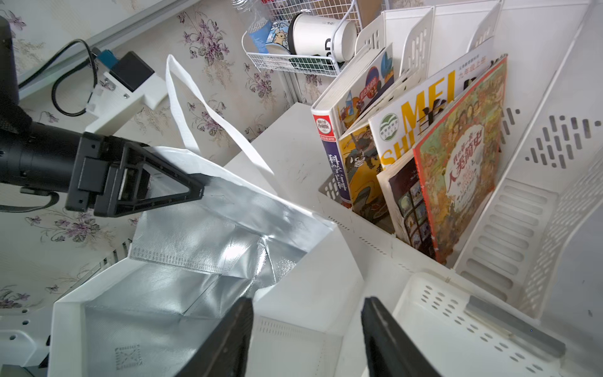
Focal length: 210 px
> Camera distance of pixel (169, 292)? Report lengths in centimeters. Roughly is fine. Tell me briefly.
32 cm from the camera.
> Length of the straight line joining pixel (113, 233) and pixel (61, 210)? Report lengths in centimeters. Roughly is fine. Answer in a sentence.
That's roughly 13 cm.
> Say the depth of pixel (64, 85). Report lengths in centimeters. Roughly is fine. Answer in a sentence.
It's roughly 45 cm from the lens.
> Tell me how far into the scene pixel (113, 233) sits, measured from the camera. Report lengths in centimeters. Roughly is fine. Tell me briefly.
61 cm.
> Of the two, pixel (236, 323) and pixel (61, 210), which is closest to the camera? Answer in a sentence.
Pixel (236, 323) is closest.
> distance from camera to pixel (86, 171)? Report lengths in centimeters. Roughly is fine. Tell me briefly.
18 cm.
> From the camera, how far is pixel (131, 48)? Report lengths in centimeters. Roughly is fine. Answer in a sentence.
The depth is 50 cm.
